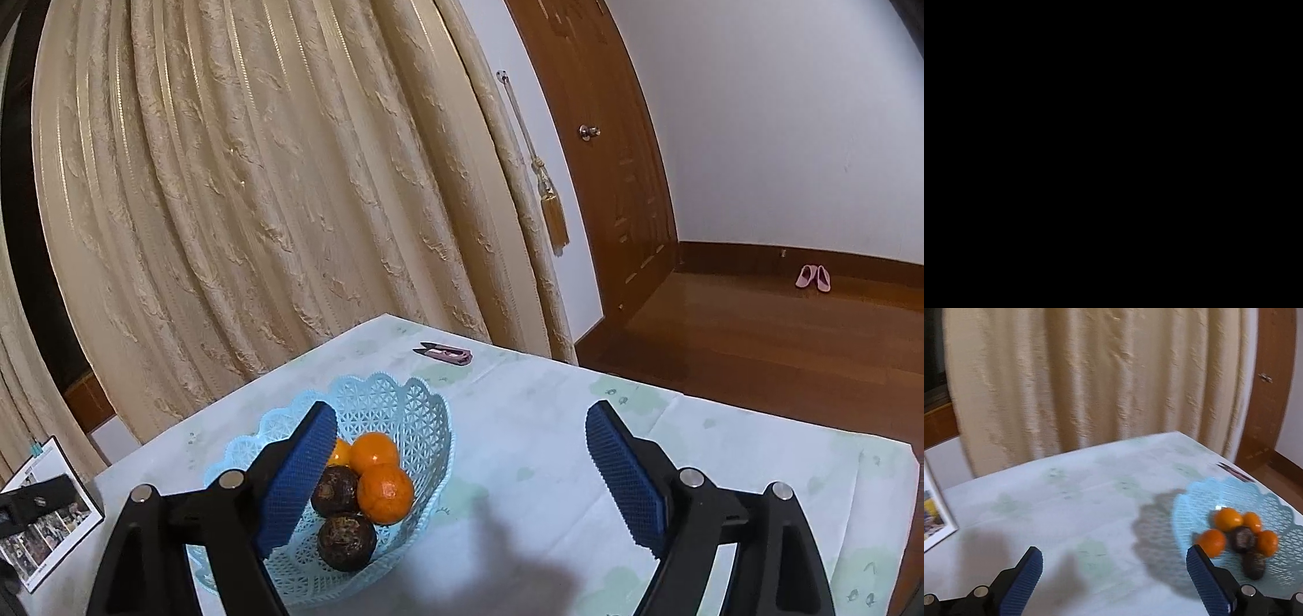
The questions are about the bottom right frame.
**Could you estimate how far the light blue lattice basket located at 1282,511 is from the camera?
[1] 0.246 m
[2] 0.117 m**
1

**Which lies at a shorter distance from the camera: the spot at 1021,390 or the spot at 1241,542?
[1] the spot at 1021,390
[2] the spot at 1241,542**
2

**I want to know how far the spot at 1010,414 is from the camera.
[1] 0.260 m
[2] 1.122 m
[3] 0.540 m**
3

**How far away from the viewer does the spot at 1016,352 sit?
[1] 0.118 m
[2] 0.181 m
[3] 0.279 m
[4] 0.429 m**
4

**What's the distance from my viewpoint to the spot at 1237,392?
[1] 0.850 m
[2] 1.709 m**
1

